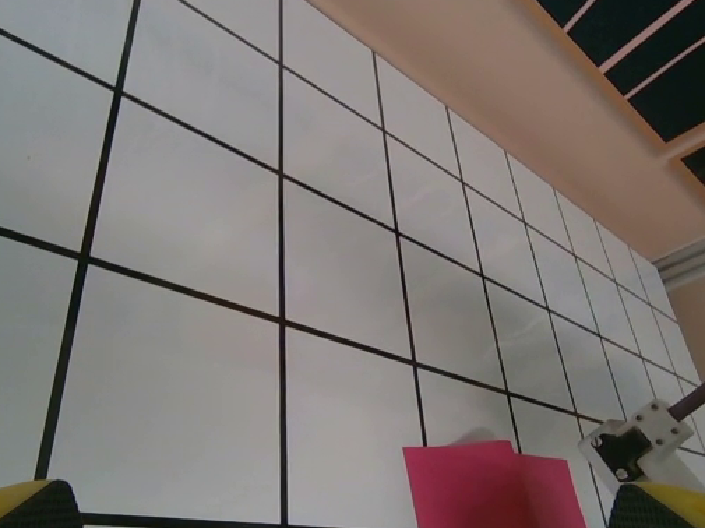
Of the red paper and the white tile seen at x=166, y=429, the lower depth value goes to the white tile.
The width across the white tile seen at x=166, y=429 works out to 9.3 centimetres.
